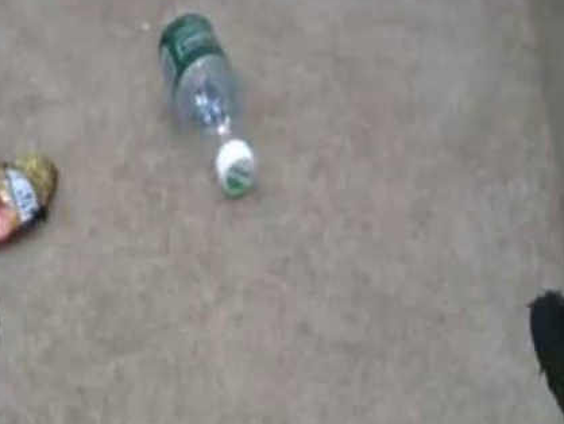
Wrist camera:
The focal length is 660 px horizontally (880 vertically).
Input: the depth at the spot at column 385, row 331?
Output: 47.9 cm
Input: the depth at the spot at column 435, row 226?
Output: 55.7 cm
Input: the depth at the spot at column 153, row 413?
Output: 42.1 cm
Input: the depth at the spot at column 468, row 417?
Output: 43.4 cm
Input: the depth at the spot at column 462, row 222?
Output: 56.1 cm
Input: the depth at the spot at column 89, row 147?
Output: 61.0 cm
